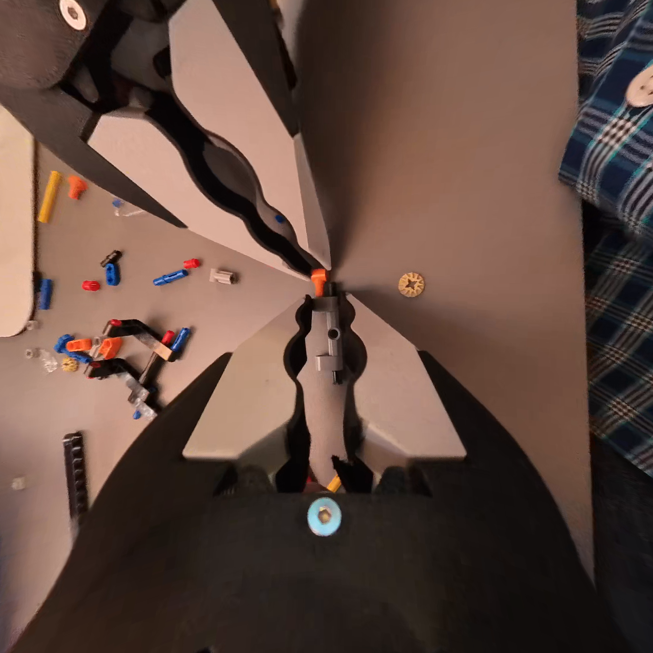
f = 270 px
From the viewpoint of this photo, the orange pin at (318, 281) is 15 cm away.
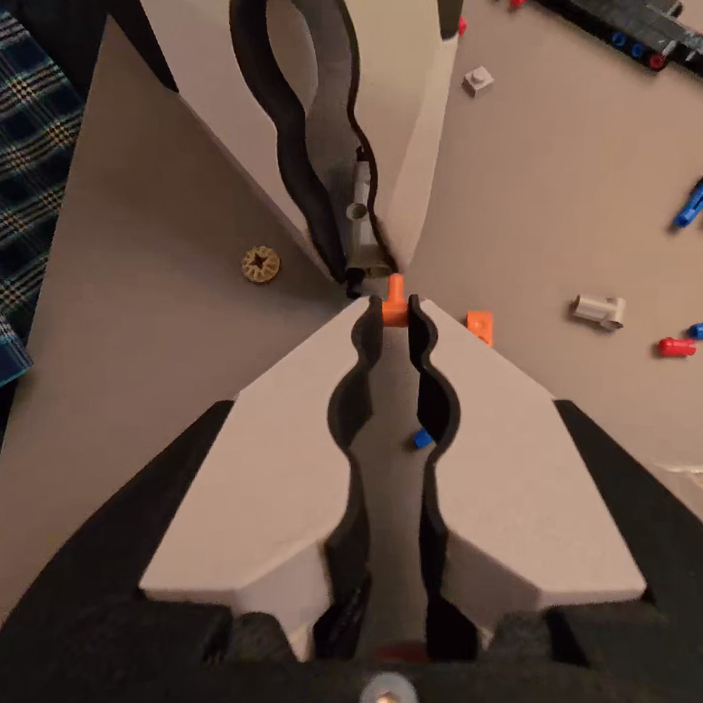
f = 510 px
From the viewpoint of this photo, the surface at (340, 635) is 15 cm away.
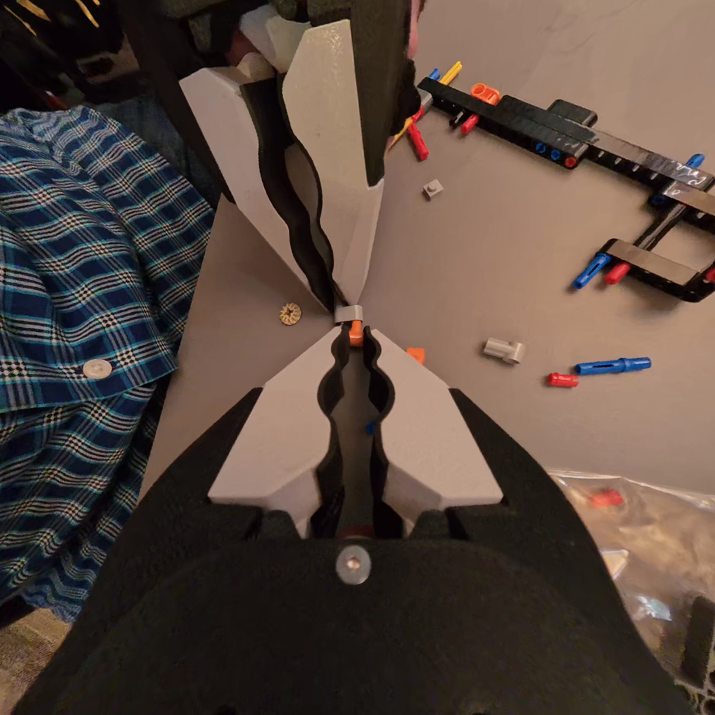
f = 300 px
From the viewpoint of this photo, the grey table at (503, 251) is 15 cm away.
